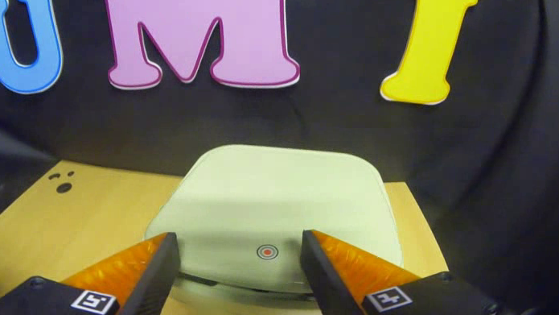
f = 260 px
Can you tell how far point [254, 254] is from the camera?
Approximately 17.2 centimetres.
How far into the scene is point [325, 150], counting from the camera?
Approximately 53.1 centimetres.
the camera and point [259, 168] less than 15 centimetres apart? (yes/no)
No.
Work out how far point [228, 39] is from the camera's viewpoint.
Approximately 34.8 centimetres.
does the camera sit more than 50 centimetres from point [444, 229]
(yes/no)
Yes.
